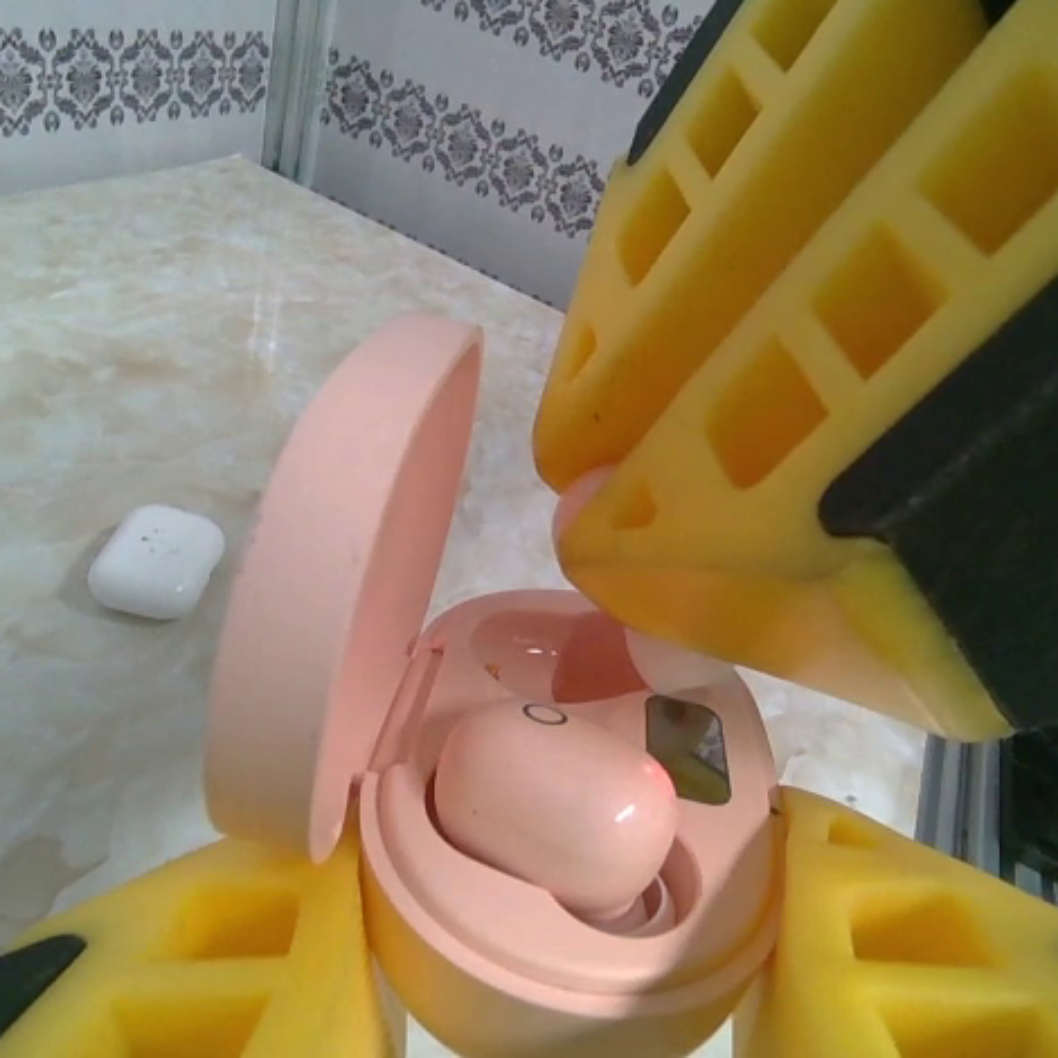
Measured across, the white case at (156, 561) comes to 4.6 centimetres.
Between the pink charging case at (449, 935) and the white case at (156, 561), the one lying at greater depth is the white case.
